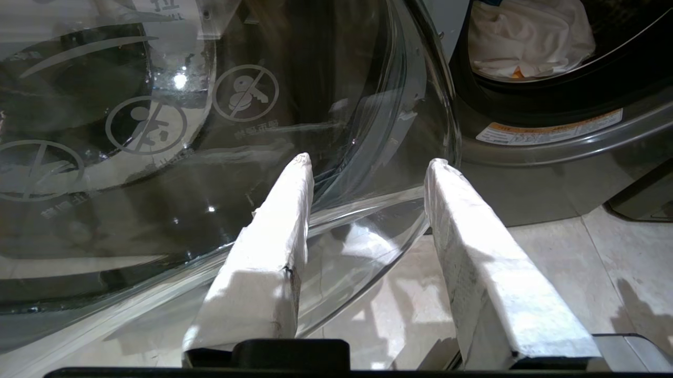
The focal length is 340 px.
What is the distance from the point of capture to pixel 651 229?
0.851m

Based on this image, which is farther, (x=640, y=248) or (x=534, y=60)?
(x=640, y=248)

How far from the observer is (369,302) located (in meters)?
0.743

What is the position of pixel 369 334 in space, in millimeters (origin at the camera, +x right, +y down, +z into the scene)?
(72, 293, 710)

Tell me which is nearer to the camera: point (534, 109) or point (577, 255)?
point (534, 109)

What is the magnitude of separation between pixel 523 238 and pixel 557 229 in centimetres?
9.9

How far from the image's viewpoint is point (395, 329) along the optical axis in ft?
2.345

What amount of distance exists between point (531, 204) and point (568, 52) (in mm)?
308

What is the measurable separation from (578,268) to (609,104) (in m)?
0.426

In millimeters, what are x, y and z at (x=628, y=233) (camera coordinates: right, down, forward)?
(731, 101, 846)

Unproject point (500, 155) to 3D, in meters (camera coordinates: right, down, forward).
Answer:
(0.278, -0.063, 0.574)

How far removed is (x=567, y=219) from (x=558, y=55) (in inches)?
18.04

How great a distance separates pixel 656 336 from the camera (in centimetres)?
71.7

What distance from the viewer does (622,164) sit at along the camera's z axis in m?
0.637

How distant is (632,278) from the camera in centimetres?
78.4

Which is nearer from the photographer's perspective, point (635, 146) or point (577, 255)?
point (635, 146)

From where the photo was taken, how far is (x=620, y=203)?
83.3 cm

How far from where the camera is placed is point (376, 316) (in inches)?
28.67

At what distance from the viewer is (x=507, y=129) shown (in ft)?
1.823

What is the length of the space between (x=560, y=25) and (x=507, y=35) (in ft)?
0.294

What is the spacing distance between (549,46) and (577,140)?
0.550ft
